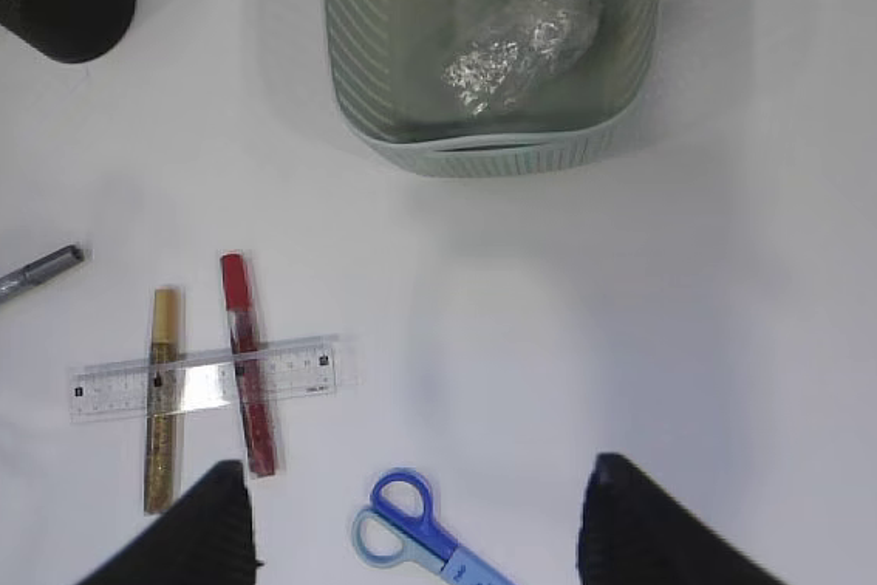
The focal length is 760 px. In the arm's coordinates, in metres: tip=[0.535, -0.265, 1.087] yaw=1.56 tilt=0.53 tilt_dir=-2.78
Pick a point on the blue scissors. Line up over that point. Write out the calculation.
Blue scissors: pixel (432, 548)
Going straight down, the gripper lands at: (515, 400)
Error right in the picture ~ -0.045 m
Error up in the picture ~ -0.078 m
Picture right, in the arm's axes = (cos(yaw), sin(yaw)) = (cos(1.56), sin(1.56)) = (0.011, 1.000)
Picture up, in the arm's axes = (-sin(yaw), cos(yaw)) = (-1.000, 0.011)
Move = error right * picture right + error up * picture up = -0.045 * (0.011, 1.000) + (-0.078) * (-1.000, 0.011) = (0.078, -0.046) m
Goal = tip + move = (0.535, -0.265) + (0.078, -0.046) = (0.613, -0.311) m
Distance to move = sqrt(0.078**2 + (-0.046)**2) = 0.091 m
Lined up already (within 0.02 m)? 0.091 >= 0.02, so no
